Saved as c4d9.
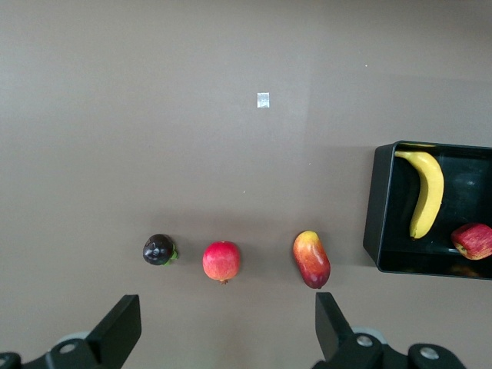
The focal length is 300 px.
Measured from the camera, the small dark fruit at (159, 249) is 59.2 centimeters away.
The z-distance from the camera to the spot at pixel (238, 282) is 65.7 centimeters.
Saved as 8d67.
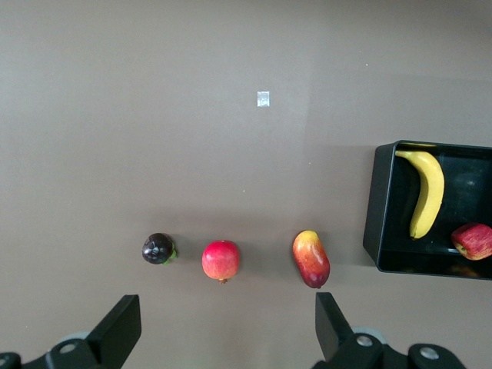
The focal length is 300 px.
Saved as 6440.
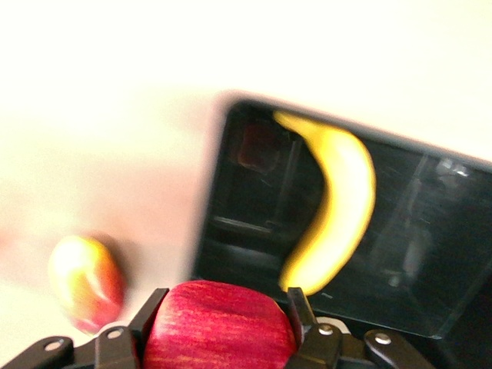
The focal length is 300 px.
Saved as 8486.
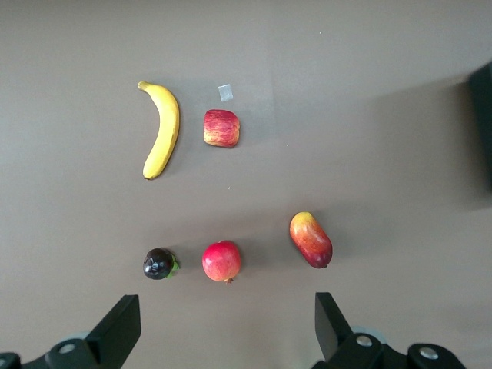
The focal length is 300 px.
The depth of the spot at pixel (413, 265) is 63.9 centimeters.
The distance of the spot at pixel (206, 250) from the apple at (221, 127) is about 24.4 centimeters.
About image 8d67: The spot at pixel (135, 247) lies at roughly 64.8 centimeters from the camera.
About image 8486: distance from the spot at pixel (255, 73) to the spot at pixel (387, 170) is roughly 33.2 centimeters
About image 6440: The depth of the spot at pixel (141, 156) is 29.6 centimeters.
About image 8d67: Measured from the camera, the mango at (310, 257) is 59.6 centimeters away.
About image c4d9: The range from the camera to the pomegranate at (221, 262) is 58.3 centimeters.
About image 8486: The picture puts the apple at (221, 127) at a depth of 54.3 centimeters.
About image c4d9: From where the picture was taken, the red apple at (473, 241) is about 58.4 centimeters away.
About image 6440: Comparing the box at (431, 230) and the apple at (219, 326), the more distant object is the box.
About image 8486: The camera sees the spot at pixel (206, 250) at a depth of 60.0 centimeters.
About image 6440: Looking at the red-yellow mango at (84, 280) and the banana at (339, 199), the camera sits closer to the banana.
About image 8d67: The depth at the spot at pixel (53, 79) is 59.9 centimeters.
